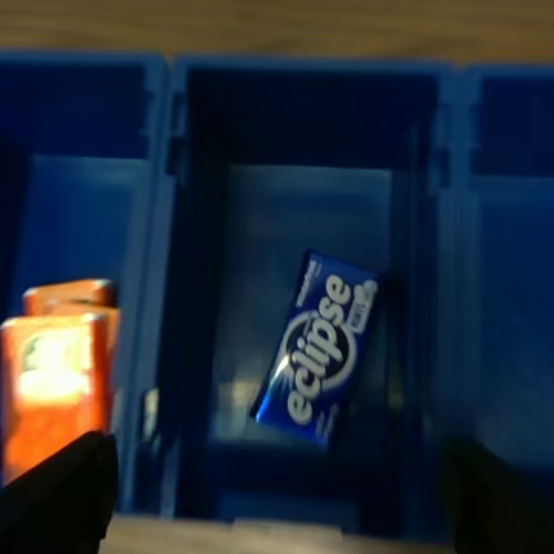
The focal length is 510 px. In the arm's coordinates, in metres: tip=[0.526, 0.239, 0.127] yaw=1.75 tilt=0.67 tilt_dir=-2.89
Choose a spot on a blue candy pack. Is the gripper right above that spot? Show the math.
Blue candy pack: at (317, 370)
Spot straight below the gripper: (300, 402)
Gap right in the image ~ 0.006 m
Gap up in the image ~ 0.013 m
Image right, in the arm's axes = (cos(yaw), sin(yaw)) = (cos(1.75), sin(1.75)) = (-0.178, 0.984)
Image up, in the arm's axes = (-sin(yaw), cos(yaw)) = (-0.984, -0.178)
Move = gap right * image right + gap up * image up = 0.006 * (-0.178, 0.984) + 0.013 * (-0.984, -0.178) = (-0.014, 0.004) m
Target = tip + move = (0.526, 0.239) + (-0.014, 0.004) = (0.512, 0.243) m
Length of the move = sqrt((-0.014)**2 + 0.004**2) = 0.015 m
Lined up (within 0.02 m)? 0.015 < 0.02, so yes
